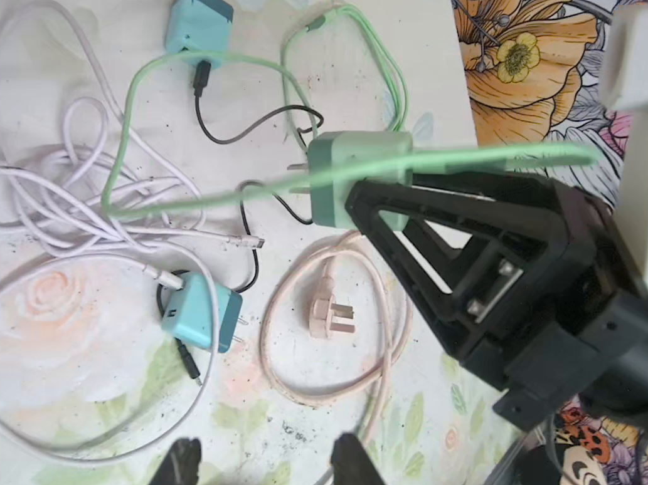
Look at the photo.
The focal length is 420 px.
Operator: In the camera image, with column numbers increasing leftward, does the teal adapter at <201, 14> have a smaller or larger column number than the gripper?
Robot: Larger.
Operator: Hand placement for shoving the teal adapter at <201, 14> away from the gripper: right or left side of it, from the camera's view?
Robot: Right.
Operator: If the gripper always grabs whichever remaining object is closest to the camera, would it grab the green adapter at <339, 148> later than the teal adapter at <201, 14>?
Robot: No.
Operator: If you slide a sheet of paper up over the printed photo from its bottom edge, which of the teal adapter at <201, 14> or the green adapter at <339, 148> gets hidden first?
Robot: The green adapter.
